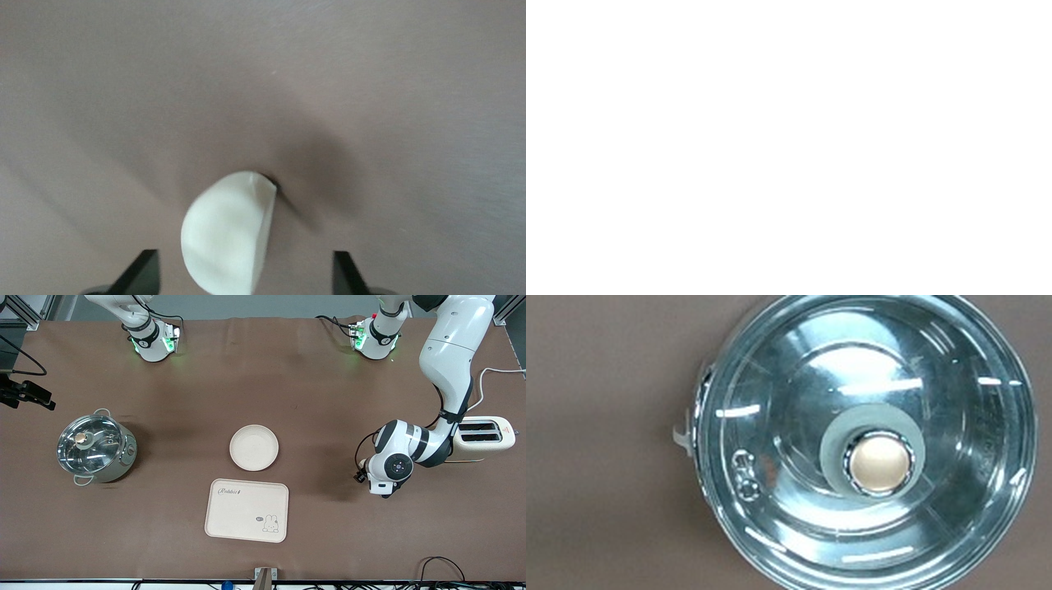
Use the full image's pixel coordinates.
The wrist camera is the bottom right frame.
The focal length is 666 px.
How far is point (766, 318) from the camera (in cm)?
47.4
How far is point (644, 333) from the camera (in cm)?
58.7
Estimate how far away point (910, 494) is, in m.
0.564
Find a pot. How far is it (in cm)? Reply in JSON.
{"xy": [869, 453], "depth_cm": 42.5}
